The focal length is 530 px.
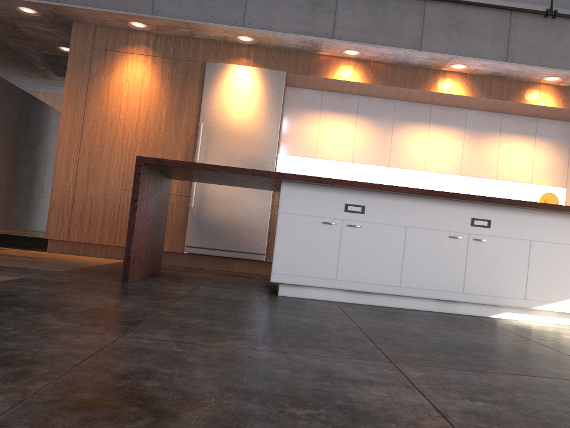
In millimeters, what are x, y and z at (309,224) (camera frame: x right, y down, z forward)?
(194, 83, 4179)

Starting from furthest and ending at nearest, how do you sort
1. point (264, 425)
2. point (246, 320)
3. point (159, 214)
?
point (159, 214) > point (246, 320) > point (264, 425)

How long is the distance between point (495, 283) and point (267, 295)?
1841mm

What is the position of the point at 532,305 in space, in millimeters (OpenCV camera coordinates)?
(2006, 742, 4193)

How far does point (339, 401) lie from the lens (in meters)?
1.54

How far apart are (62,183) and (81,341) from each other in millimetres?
4731

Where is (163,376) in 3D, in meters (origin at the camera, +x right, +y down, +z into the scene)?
(-0.37, 0.50, 1.62)

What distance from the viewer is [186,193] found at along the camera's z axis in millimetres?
6275

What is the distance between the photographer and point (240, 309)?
3.24 metres

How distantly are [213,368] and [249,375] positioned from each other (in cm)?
13

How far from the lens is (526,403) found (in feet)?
5.61

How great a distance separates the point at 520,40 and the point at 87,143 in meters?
5.14

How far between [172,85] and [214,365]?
508cm

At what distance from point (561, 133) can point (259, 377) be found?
6.69m

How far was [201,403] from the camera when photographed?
140cm

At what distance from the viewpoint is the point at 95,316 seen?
2507 millimetres

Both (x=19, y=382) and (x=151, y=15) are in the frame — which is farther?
(x=151, y=15)

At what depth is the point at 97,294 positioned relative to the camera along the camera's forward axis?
10.6 ft

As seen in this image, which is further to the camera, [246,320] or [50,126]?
[50,126]

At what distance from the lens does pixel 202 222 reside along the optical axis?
621 cm

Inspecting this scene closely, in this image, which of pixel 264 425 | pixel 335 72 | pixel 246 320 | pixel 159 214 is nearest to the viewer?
pixel 264 425

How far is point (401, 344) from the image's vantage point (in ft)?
8.49

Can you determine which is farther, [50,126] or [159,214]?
[50,126]
